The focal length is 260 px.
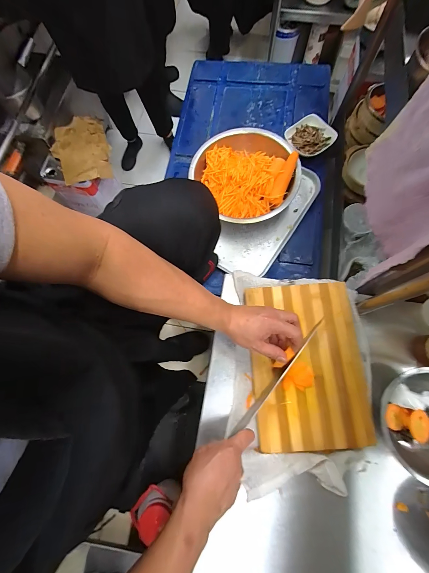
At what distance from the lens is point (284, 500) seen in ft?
1.456

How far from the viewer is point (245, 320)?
415 millimetres

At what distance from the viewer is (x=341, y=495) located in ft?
1.439

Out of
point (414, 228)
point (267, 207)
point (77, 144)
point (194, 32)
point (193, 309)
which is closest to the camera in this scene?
point (193, 309)

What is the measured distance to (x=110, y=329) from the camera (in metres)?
0.406

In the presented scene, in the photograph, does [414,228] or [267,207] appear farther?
[267,207]

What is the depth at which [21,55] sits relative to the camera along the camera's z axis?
1274mm

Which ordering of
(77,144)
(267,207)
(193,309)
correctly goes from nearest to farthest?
1. (193,309)
2. (267,207)
3. (77,144)

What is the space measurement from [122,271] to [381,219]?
478 millimetres

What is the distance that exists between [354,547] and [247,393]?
11.48 inches

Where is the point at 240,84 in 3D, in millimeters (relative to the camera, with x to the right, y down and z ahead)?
(109, -855, 1098)

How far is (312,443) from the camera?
0.451m

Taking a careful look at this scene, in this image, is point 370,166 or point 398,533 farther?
point 370,166

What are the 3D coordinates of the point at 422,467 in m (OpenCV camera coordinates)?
(0.335, 0.291, 0.418)

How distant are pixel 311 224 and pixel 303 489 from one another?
71.2 cm

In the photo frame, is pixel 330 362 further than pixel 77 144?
No

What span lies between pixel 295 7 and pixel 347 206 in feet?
3.902

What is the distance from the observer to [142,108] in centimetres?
155.8

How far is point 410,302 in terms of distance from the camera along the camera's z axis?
0.529 meters

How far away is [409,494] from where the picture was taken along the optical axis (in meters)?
0.450

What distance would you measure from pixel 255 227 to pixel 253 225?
11mm

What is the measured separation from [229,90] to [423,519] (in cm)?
141.1

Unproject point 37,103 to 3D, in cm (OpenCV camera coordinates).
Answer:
(-92.6, -95.3, 135.6)
